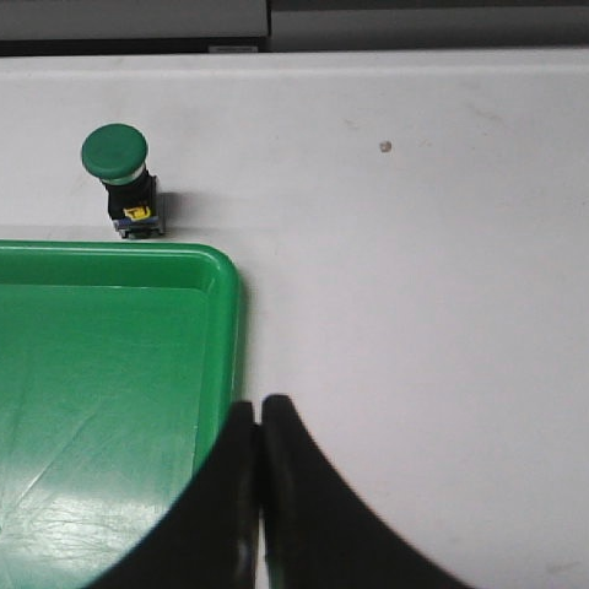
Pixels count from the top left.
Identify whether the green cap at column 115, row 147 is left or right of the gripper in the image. For the green cap at column 115, row 147, it's left.
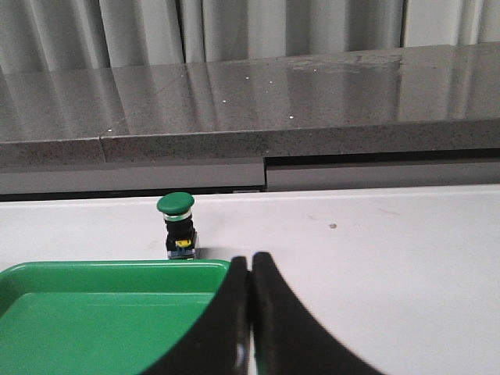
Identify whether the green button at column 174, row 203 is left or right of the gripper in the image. For the green button at column 174, row 203, it's left.
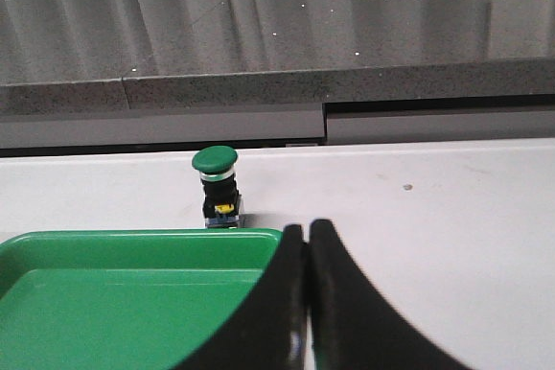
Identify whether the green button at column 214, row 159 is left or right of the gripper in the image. For the green button at column 214, row 159, it's left.
